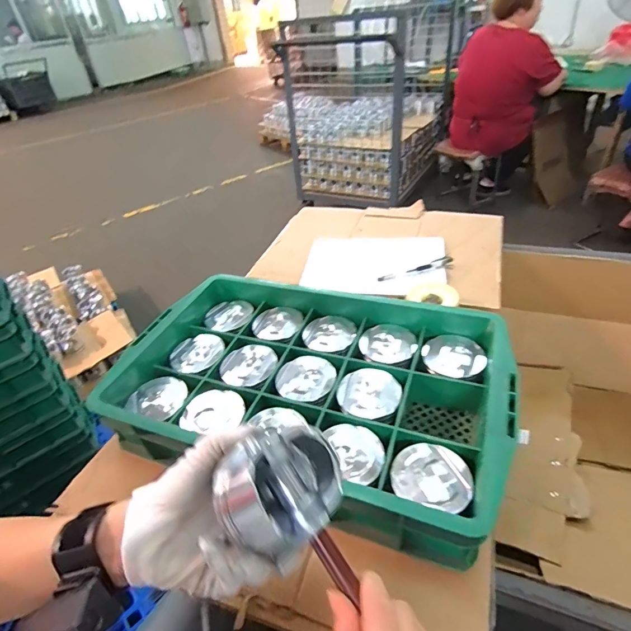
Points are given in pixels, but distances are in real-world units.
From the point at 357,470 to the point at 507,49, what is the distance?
7.928ft

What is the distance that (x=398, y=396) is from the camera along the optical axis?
1.691 feet

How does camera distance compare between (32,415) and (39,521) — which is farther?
(32,415)

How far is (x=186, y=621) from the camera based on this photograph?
0.575m

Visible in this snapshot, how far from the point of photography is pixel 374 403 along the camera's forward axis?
515 millimetres

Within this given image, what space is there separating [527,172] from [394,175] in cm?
92.3

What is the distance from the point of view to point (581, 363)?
0.925 m

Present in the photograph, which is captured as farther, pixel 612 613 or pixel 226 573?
pixel 612 613

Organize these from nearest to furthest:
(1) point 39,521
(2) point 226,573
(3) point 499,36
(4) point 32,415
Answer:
(2) point 226,573, (1) point 39,521, (4) point 32,415, (3) point 499,36

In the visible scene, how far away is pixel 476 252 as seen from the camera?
2.836 feet

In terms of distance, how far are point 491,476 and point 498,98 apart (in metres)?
2.166

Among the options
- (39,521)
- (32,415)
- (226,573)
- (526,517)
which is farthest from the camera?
(32,415)

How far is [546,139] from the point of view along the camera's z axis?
7.759ft

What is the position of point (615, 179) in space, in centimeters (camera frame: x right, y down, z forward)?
(133.6, -60.7, 176.4)

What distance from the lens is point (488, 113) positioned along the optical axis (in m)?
2.058

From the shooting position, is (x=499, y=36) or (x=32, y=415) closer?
(x=32, y=415)

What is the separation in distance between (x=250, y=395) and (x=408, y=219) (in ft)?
2.138

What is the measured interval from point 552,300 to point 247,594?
84.3cm

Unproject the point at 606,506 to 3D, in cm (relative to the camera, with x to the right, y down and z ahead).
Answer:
(48.1, 31.5, 65.3)

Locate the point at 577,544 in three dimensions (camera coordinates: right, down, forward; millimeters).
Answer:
(392, 342, 593)

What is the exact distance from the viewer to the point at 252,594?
1.341 feet

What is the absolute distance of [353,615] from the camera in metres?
0.268

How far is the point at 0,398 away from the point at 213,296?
0.600 metres
